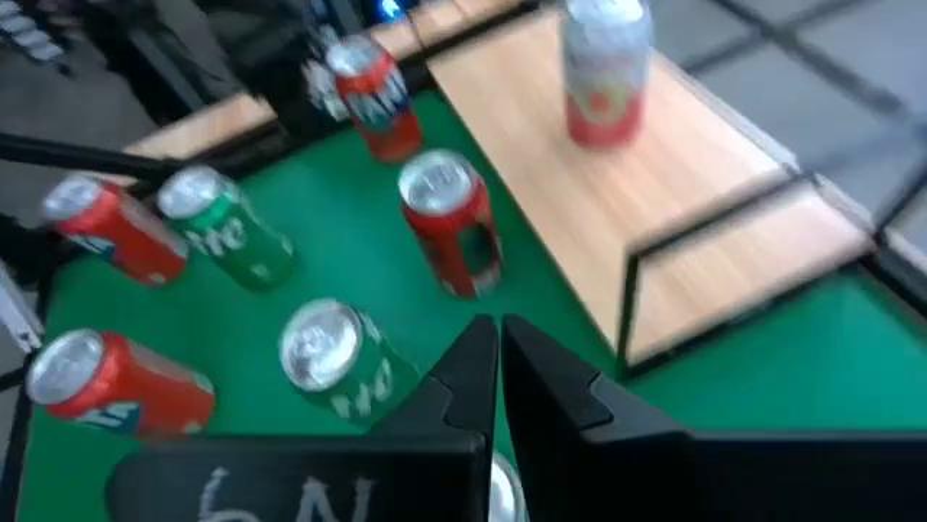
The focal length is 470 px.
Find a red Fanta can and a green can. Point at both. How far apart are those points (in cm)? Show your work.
Red Fanta can: pixel (362, 64), depth: about 44.1 cm
Green can: pixel (204, 203), depth: about 38.3 cm
Offset across the image: about 18.0 cm
Depth offset = 44.1 - 38.3 = 5.8 cm
Straight-line distance = sqrt(offset across the image^2 + depth offset^2) = sqrt(18.0^2 + 5.8^2) = 18.9 cm
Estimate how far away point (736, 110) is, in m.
1.472
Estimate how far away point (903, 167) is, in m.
1.238
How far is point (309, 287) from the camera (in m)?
0.467
